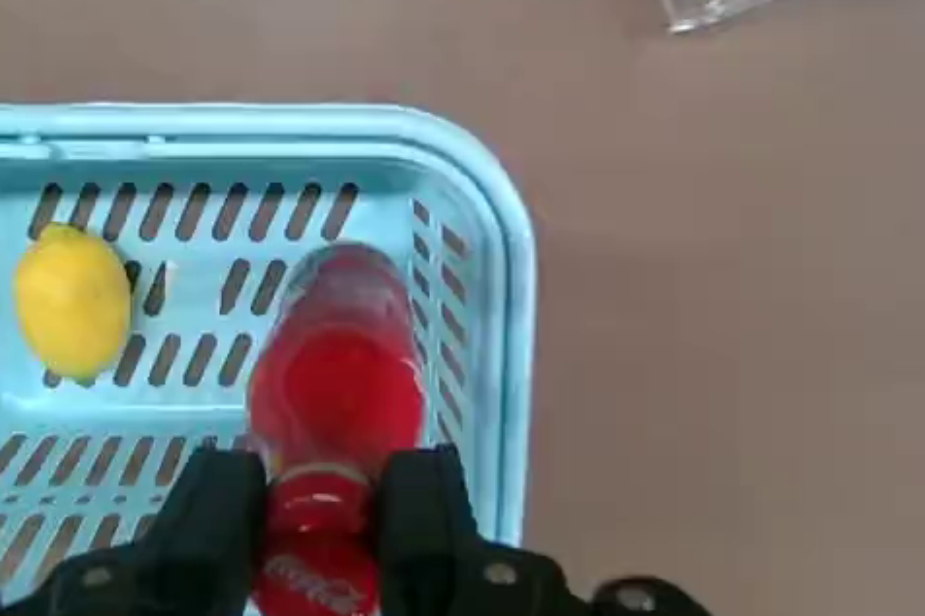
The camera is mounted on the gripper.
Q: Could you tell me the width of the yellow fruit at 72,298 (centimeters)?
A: ~6.2 centimeters.
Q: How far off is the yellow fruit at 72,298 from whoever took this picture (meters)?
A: ~0.397 meters.
